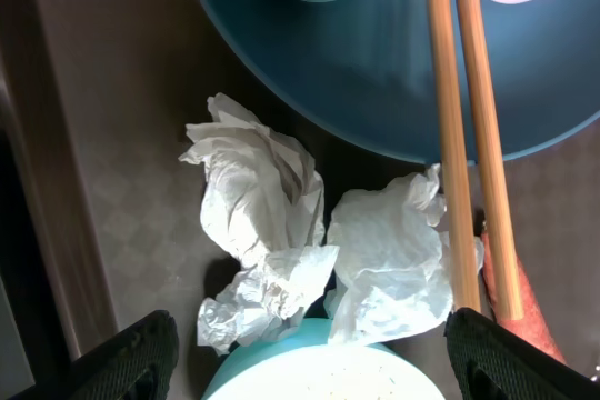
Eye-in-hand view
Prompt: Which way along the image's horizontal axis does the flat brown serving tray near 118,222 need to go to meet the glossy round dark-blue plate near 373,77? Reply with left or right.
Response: right

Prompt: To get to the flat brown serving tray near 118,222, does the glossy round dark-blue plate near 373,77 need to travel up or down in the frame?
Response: down

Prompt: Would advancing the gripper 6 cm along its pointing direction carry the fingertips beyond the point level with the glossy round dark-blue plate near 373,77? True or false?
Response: false

